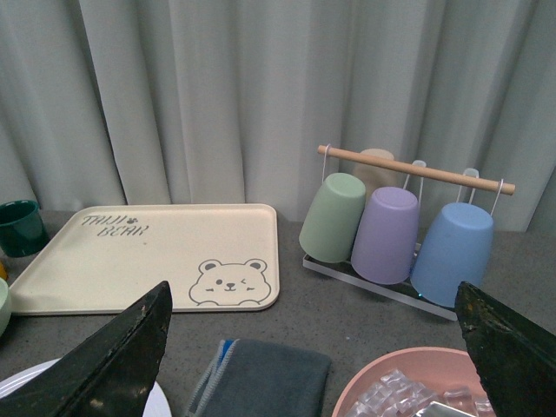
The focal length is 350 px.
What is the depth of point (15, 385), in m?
0.349
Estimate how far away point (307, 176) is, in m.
0.613
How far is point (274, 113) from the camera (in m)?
0.567
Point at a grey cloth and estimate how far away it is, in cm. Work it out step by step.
Pixel: (265, 374)
Edge pixels: (201, 377), (327, 377)
Apparent size = 327 - 201 = 126 px
Real size ≈ 13.3 cm
Depth = focal length * real size / apparent size = 350 * 13.3 / 126 = 36.9 cm
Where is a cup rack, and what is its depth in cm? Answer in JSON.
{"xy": [415, 167], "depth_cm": 48.6}
